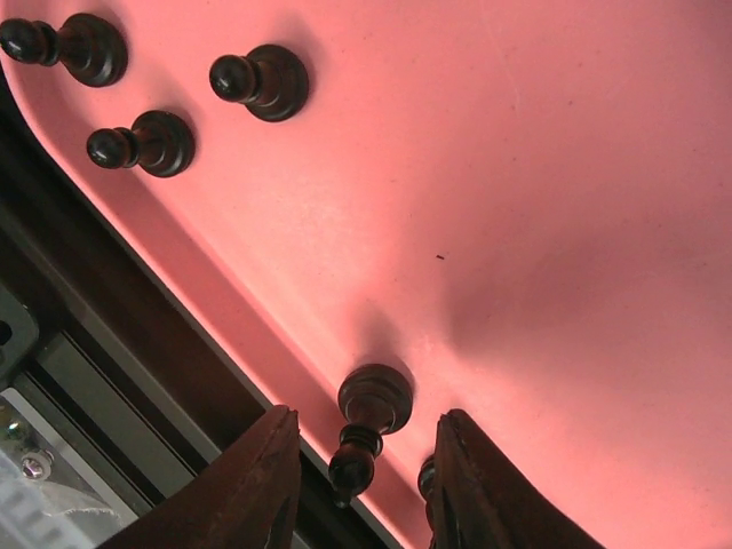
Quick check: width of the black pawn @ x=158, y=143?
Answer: 1.3 centimetres
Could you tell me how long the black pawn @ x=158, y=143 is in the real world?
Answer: 2.4 centimetres
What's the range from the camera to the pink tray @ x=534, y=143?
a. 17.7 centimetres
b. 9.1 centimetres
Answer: b
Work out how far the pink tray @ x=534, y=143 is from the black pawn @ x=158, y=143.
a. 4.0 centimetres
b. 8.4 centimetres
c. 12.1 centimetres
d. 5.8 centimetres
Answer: b
